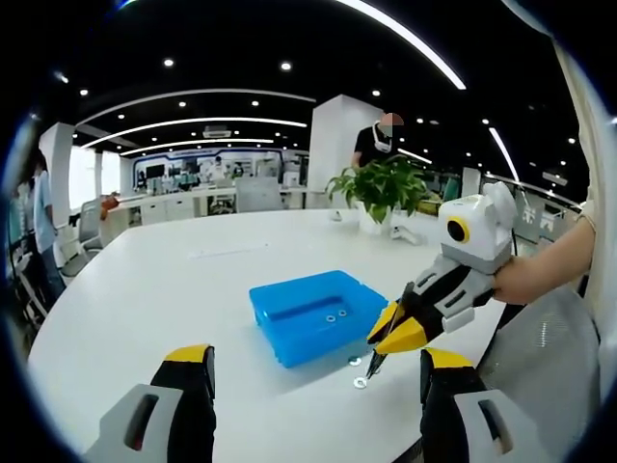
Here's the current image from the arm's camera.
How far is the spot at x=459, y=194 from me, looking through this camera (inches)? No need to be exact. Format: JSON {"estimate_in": 59}
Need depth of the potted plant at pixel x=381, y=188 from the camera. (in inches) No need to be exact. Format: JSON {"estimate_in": 26}
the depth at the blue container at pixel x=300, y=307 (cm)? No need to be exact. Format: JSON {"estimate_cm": 33}
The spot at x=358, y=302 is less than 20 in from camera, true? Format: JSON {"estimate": true}
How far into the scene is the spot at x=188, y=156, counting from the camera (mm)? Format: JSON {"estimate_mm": 4080}
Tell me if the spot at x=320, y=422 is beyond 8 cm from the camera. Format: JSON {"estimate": true}
